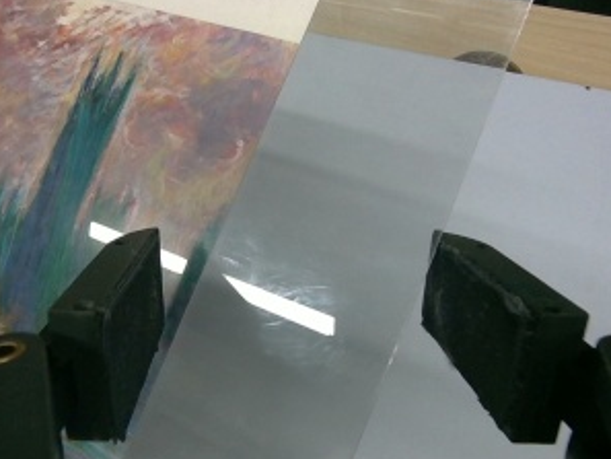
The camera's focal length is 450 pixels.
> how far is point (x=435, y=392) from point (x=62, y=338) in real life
Approx. 17.0 cm.
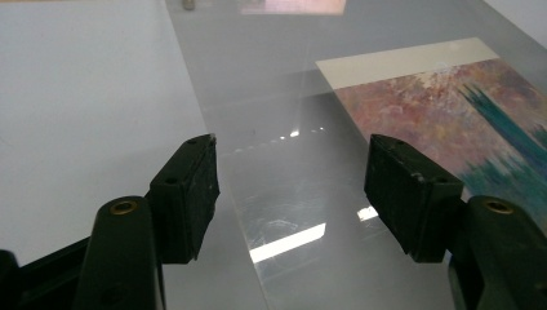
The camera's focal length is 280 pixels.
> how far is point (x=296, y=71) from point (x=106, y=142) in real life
Approx. 11.7 cm.
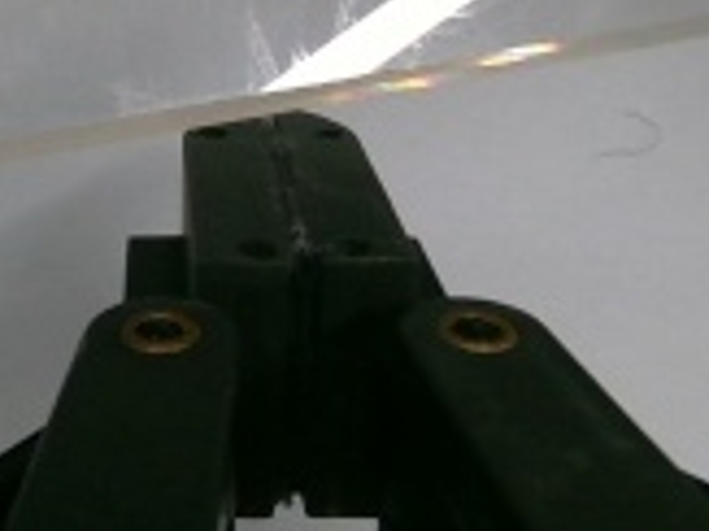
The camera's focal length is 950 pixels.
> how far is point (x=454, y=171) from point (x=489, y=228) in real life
Approx. 1.0 cm.
